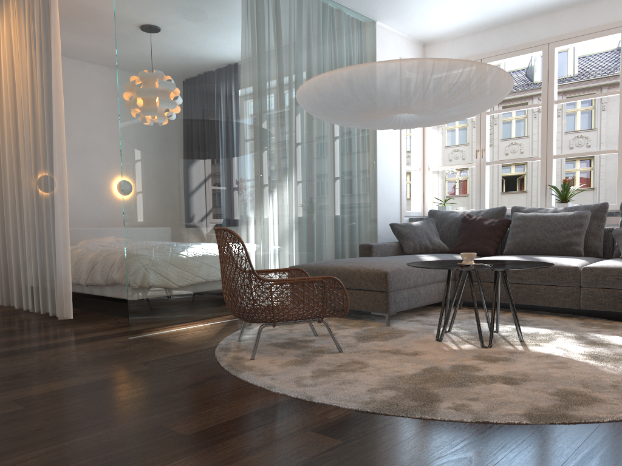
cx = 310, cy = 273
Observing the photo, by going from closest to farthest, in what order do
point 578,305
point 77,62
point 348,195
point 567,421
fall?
point 567,421 < point 578,305 < point 348,195 < point 77,62

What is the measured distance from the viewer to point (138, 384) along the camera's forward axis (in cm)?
245

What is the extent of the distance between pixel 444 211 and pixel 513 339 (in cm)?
250

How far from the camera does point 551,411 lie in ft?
6.50

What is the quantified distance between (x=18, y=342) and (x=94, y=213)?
3564 mm

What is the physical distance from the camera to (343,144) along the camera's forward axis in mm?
5130

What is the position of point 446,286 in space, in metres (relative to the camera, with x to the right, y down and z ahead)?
(0.83, 0.08, 3.28)

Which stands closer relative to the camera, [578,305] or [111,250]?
[578,305]

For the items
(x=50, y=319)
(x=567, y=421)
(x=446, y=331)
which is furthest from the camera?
(x=50, y=319)

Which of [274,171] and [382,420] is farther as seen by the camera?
[274,171]

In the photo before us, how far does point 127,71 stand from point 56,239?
1.37 m

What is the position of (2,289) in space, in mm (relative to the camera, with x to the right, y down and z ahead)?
(-2818, 144, 4911)

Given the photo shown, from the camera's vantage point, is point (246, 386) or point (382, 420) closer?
point (382, 420)

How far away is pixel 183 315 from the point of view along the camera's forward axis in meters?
3.84

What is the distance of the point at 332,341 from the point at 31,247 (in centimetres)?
275

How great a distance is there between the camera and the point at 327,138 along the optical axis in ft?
16.2

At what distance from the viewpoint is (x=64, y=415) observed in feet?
6.76

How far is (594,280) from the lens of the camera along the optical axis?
3.74 metres

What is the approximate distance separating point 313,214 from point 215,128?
1.26m

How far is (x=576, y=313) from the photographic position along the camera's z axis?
423 cm

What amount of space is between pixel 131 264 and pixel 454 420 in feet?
7.86

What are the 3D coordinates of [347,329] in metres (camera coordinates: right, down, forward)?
(0.25, 0.38, 3.66)

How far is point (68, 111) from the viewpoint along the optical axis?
6430mm
